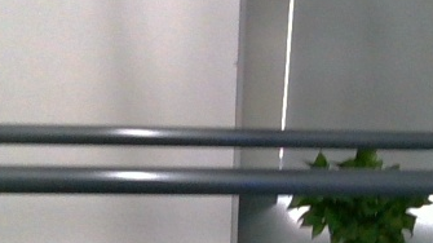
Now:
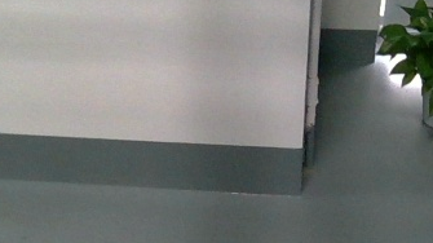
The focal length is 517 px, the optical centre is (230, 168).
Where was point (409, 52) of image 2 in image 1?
[315, 205]
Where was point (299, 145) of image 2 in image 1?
out of view
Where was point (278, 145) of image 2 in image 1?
out of view
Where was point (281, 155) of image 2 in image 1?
out of view
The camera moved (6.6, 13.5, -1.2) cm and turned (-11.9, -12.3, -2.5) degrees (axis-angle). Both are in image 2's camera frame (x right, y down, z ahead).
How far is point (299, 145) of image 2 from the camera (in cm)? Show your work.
In image 1: out of view, so can't triangulate
Estimated depth ≈ 108.0 cm
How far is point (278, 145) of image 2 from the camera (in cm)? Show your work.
In image 1: out of view, so can't triangulate
Estimated depth ≈ 108.7 cm
